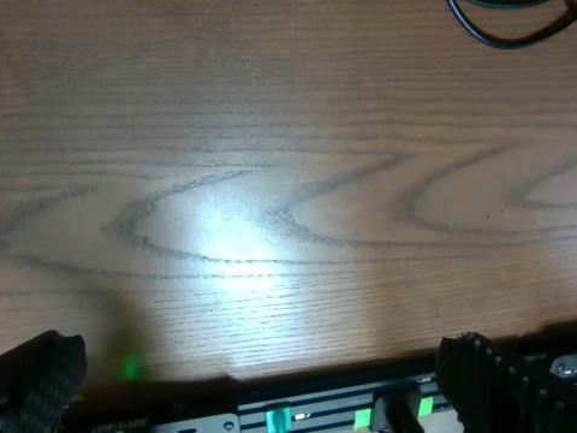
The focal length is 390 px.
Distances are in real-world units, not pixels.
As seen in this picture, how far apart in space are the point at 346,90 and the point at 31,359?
230 millimetres

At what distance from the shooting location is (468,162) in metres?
0.301

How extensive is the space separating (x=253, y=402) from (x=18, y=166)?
26.1 cm

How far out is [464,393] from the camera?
93 millimetres

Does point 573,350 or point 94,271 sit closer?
point 94,271

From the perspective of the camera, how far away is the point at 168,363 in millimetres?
324

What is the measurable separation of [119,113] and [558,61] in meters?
0.297

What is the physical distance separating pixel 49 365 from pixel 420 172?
0.879ft

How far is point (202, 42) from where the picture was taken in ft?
0.739

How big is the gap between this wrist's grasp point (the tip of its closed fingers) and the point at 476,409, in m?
0.050

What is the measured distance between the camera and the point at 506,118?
29.1cm

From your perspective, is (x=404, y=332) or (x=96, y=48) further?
(x=404, y=332)

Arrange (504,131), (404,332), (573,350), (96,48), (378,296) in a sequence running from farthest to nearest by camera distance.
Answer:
(573,350) → (404,332) → (378,296) → (504,131) → (96,48)

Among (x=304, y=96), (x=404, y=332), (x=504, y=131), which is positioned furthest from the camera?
(x=404, y=332)

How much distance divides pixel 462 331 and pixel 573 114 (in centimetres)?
20.7

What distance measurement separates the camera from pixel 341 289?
1.076ft

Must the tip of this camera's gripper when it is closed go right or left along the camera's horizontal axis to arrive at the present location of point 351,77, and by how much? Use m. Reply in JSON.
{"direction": "right", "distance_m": 0.047}

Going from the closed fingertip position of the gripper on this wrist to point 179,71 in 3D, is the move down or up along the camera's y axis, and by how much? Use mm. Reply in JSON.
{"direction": "up", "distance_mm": 120}

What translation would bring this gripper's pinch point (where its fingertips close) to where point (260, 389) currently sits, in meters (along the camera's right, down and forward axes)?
(-0.019, 0.123, 0.258)

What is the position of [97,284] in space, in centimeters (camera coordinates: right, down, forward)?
(-14.0, 5.0, 27.8)

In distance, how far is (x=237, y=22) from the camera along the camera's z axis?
0.737ft

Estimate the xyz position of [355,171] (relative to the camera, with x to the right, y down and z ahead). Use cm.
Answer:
(4.7, -3.2, 28.3)

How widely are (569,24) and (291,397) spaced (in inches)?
13.81

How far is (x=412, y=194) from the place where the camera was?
0.302 metres

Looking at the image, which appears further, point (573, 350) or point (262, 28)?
point (573, 350)

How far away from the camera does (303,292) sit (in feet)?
1.054

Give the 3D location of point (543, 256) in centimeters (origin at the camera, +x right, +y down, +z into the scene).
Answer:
(22.7, 3.6, 36.1)
